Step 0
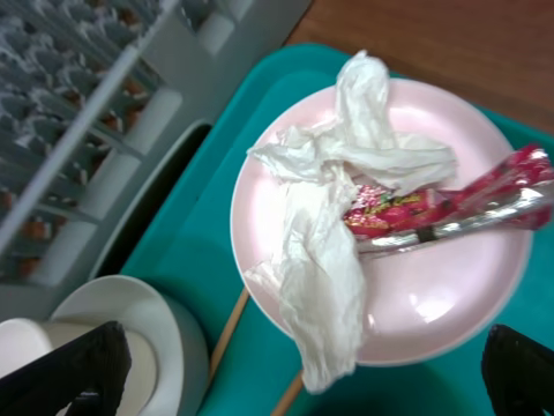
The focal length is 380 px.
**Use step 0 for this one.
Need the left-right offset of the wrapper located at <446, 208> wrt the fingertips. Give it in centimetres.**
Right by 7.8 centimetres

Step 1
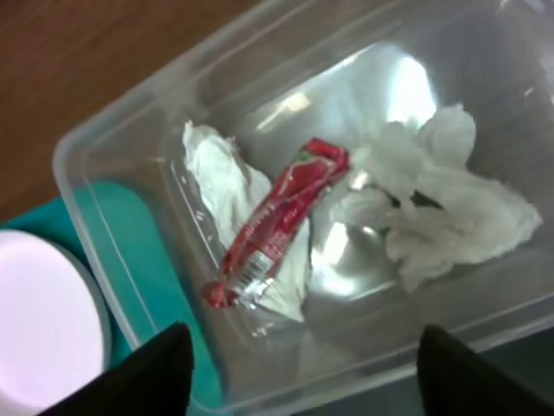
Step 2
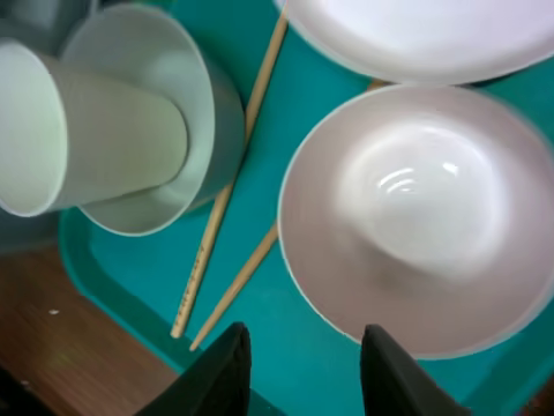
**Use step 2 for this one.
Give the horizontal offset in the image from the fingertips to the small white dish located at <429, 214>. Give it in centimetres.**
Right by 6.3 centimetres

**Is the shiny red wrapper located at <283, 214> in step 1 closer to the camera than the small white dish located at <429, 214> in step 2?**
No

